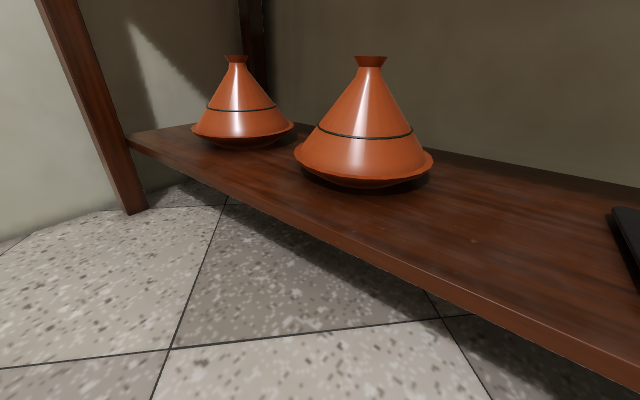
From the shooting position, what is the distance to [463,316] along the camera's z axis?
0.473 m

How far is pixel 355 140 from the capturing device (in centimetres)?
39.5

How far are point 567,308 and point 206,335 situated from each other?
48.1 cm

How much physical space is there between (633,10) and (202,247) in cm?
97.7

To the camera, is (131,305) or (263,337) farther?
(131,305)

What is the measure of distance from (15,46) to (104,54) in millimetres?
160

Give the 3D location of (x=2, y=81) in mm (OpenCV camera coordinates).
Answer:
(-701, -261, 561)

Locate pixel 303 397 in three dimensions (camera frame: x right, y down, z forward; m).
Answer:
(-0.023, 0.276, 0.355)

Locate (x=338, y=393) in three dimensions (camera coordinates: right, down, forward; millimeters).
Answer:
(26, 274, 360)

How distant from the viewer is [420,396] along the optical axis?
1.176ft

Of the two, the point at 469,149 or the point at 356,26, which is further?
the point at 356,26

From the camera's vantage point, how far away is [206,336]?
0.430m

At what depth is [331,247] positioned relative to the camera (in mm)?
641

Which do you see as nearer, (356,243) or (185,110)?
(356,243)

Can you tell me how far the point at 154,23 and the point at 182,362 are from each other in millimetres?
886

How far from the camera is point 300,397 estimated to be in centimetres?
35.5

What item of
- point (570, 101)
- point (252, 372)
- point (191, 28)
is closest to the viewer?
point (252, 372)

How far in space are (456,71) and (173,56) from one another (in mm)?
836

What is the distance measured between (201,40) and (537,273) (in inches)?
41.72

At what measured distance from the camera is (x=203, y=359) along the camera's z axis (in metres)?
0.397

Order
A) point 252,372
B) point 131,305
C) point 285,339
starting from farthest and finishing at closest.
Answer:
1. point 131,305
2. point 285,339
3. point 252,372

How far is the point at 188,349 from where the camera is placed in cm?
41.0

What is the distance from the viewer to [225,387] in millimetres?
364
